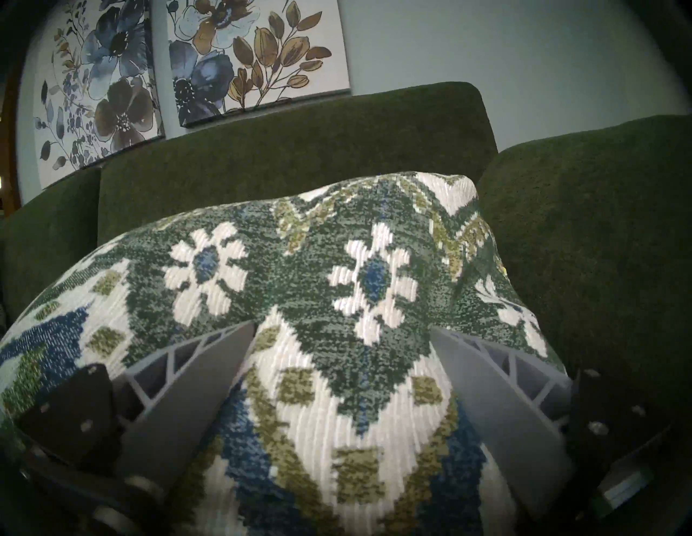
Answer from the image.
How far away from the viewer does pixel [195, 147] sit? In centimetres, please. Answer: 56.0 centimetres.
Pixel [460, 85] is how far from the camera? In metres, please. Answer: 0.544 metres.
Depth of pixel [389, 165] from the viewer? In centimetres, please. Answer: 49.8 centimetres.
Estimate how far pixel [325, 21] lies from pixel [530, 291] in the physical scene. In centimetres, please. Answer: 98.7 centimetres.
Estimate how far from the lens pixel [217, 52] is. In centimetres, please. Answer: 76.8 centimetres.
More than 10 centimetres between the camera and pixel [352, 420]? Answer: No.
